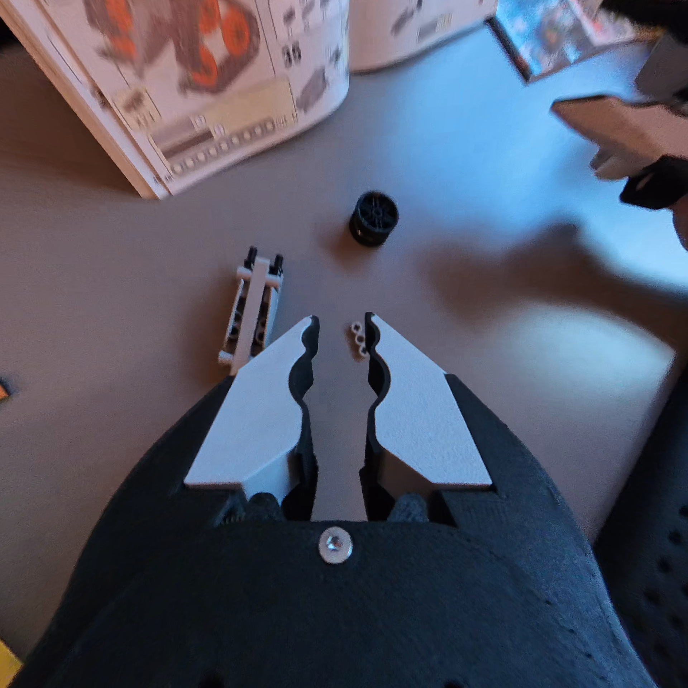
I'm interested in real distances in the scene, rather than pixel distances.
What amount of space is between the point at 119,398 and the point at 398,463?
6.47 inches

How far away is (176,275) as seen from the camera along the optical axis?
17.6cm

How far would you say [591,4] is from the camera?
0.315 meters

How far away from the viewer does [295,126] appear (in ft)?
0.651

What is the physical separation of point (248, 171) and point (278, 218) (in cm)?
3.8

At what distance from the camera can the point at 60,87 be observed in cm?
13.8

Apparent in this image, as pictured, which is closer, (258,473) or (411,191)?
(258,473)

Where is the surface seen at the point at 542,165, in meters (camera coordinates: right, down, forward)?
(0.182, -0.164, 0.264)

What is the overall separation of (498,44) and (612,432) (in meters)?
0.365

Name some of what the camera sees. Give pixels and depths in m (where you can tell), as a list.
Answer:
- small pale three-hole beam (358, 340)
- black wheel hub (374, 219): 0.196 m
- grey table (111, 335): 0.163 m

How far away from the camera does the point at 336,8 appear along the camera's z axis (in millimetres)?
173

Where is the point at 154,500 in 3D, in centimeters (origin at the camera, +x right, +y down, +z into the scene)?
(-4.0, 3.3, 6.1)

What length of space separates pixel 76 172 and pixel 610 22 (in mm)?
539

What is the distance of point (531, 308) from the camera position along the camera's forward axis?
234 millimetres

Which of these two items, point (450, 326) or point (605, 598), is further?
point (450, 326)

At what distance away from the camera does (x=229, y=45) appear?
155mm

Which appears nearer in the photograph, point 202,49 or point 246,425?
point 246,425

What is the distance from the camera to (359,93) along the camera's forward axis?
22.9 cm
